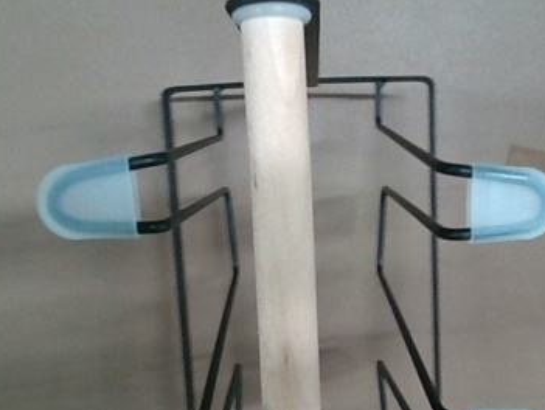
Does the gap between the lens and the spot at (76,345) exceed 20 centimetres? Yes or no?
yes
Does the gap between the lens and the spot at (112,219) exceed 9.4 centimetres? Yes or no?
yes
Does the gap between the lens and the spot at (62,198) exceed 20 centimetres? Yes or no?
no
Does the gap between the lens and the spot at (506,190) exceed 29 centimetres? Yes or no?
no
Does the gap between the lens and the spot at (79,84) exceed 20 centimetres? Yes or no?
yes
